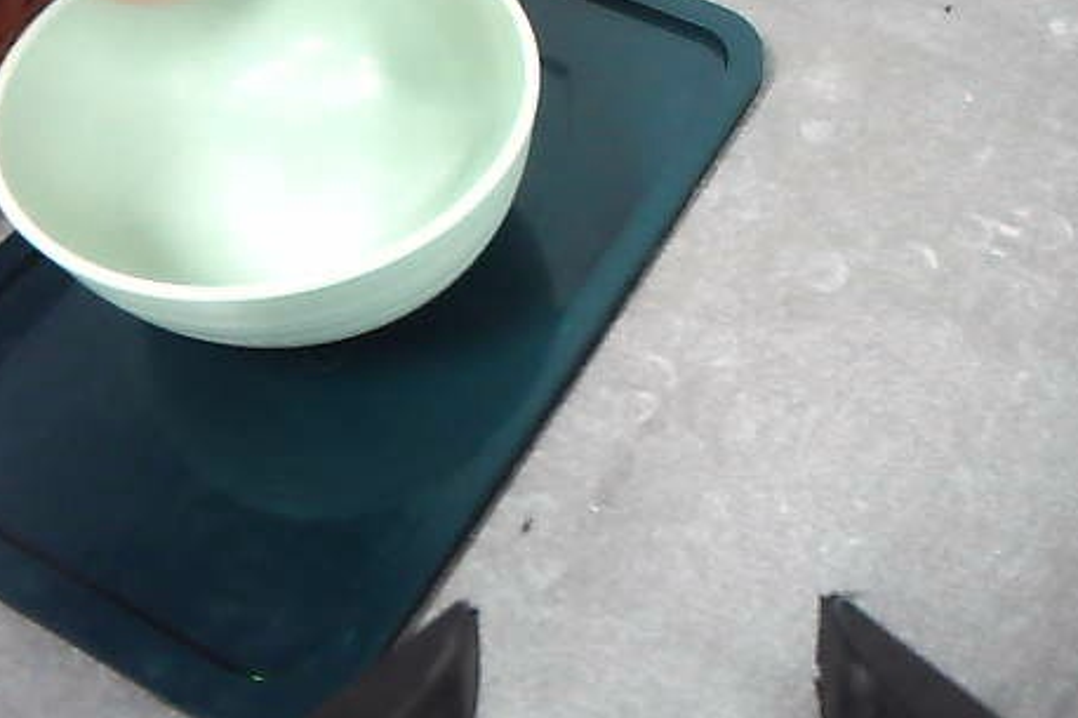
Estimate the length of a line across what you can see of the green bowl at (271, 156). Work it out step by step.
Actual span ≈ 12.3 cm
Opposite edges: (18, 231), (536, 49)
Apparent span = sqrt((536 - 18)^2 + (231 - 49)^2) = 549 px
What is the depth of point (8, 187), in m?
0.236
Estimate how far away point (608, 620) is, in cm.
25.9
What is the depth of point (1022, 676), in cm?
25.4
